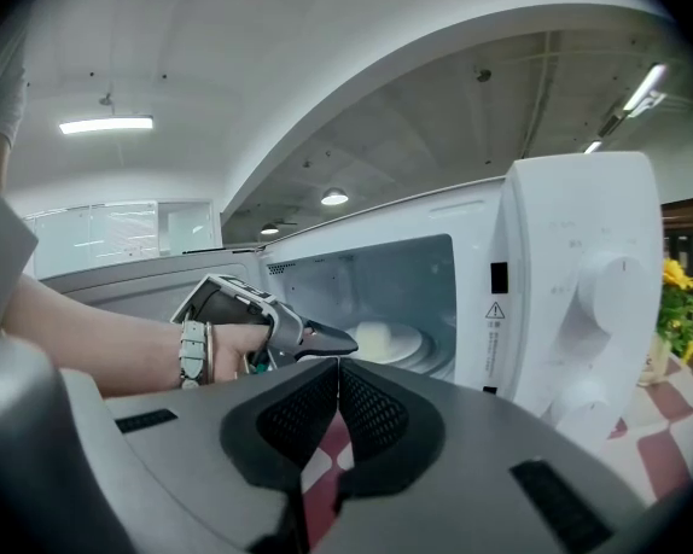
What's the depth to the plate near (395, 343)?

10.9 in

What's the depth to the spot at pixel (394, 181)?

198.6 in

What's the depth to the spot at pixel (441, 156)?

148.2 in

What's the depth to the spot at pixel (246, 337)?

5.2 in

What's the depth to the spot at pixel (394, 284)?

17.4 in

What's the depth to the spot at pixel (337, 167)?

147.0 in

